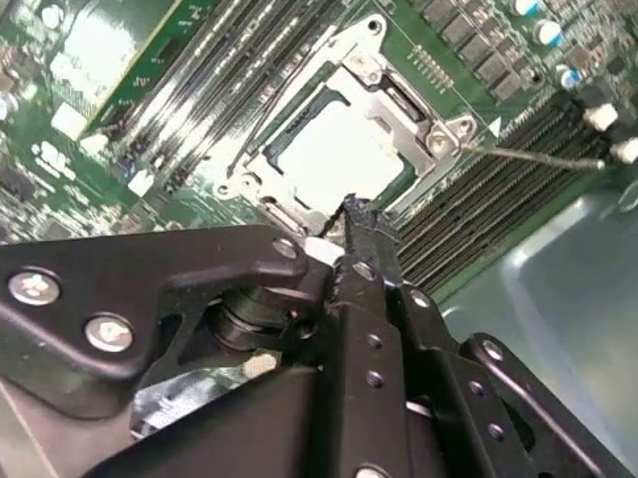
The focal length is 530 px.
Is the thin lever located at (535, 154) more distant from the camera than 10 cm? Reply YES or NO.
YES
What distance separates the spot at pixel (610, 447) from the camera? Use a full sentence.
From the lens, the spot at pixel (610, 447) is about 15.5 cm away.
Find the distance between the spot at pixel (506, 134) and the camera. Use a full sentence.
Relative to the camera, the spot at pixel (506, 134) sits at a depth of 22.4 cm.
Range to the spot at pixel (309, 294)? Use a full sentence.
The range from the camera to the spot at pixel (309, 294) is 11.4 cm.
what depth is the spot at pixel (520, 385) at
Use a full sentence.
The range from the camera to the spot at pixel (520, 385) is 10.7 cm.
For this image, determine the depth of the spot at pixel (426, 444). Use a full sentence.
In camera coordinates, the spot at pixel (426, 444) has a depth of 8.3 cm.
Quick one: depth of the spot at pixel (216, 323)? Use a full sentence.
The distance between the lens and the spot at pixel (216, 323) is 10.7 cm.
